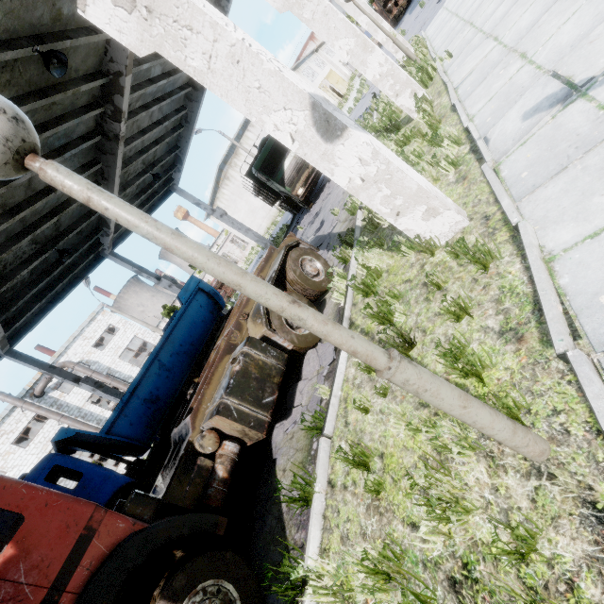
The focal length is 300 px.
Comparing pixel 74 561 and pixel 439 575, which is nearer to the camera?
pixel 439 575

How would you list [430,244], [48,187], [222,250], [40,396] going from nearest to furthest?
[430,244] < [48,187] < [40,396] < [222,250]

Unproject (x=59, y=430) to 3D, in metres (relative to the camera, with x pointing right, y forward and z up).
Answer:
(-5.65, 7.05, -3.01)

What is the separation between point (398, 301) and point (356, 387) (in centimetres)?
137

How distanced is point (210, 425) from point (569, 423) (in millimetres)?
4210

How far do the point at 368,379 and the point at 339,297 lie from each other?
2.30 m

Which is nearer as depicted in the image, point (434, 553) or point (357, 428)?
point (434, 553)

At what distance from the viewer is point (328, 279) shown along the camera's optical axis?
7230mm

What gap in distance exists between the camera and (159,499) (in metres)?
3.57

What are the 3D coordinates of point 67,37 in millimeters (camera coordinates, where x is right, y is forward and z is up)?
(-5488, 7066, 6194)

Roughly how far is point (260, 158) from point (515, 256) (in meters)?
14.0

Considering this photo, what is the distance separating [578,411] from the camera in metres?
1.93

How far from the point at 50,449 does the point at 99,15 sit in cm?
3076

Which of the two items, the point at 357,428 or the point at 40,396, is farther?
the point at 40,396

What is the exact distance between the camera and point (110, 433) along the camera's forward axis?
7.61m

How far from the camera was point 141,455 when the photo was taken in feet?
29.8

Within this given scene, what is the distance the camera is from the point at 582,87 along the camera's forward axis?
3301mm

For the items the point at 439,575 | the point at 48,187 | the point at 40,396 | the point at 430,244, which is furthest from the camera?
the point at 40,396

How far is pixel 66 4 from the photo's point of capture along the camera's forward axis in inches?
268

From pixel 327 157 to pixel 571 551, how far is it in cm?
386

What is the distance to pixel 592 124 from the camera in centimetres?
298

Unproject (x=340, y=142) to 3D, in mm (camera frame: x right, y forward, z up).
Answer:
(441, 3484, 1846)

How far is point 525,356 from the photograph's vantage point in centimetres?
239
